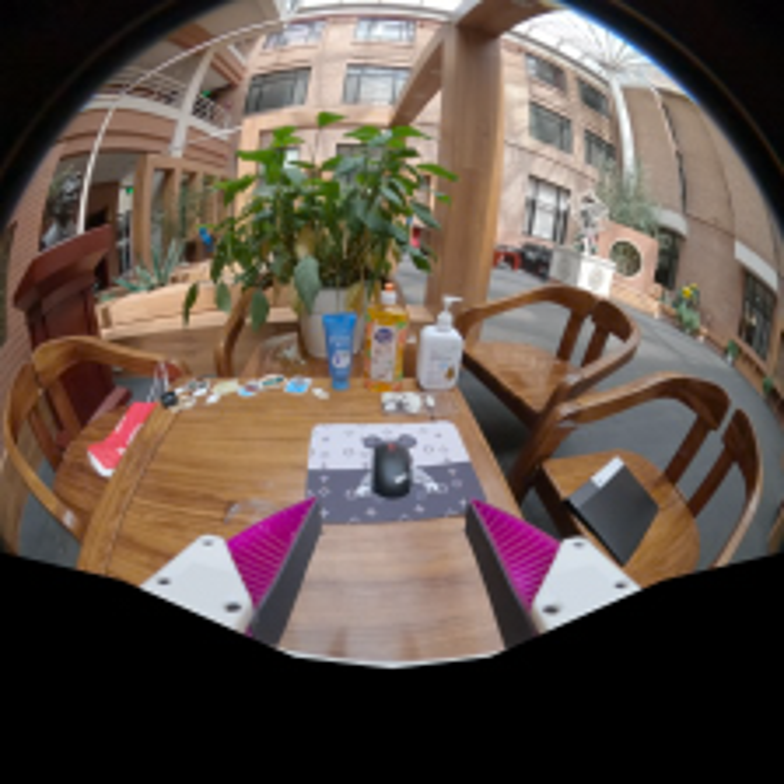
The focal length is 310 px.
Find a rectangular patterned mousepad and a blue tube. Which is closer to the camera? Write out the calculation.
Rectangular patterned mousepad: at (446, 477), depth ~ 44.7 cm
Blue tube: at (337, 327), depth ~ 57.7 cm
Compare the depths: 44.7 < 57.7
Closer to the camera: rectangular patterned mousepad
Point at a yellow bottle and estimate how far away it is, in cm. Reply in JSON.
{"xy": [386, 334], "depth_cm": 57.6}
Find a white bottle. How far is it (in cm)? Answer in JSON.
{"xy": [439, 355], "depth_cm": 61.5}
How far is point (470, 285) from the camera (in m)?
1.620
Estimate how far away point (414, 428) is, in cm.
54.3
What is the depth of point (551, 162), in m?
5.121
